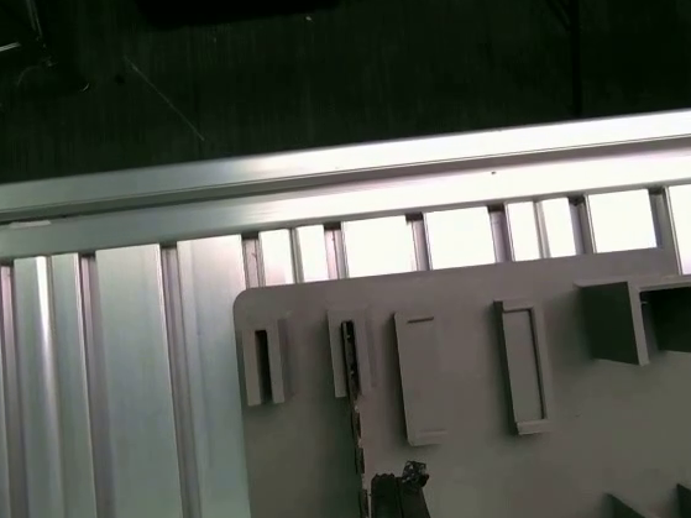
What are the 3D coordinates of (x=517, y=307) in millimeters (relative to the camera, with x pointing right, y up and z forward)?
(75, -21, 212)

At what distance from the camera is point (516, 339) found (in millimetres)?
213

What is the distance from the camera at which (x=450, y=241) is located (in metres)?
0.23

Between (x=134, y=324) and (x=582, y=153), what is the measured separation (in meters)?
0.23

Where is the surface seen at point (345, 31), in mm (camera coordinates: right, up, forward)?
(0, 503, 1096)

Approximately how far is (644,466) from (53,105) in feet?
4.05

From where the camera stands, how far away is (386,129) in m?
1.06

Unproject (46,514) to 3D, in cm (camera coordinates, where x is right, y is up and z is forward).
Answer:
(-13.7, -11.8, 22.1)

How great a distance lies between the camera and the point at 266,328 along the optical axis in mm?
203

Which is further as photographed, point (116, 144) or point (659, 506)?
point (116, 144)

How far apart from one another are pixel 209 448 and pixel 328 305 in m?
0.09

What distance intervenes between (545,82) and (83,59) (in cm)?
101.4

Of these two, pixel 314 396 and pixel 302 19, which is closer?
pixel 314 396

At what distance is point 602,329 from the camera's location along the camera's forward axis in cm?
20.8

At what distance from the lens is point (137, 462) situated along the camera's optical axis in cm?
22.3

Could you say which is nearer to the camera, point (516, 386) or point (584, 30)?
point (516, 386)

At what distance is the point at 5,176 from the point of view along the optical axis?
3.509 ft

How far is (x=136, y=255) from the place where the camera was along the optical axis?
0.23 m

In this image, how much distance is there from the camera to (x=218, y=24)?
1096 millimetres

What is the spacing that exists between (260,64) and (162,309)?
97.3cm

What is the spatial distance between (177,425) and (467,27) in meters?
1.11
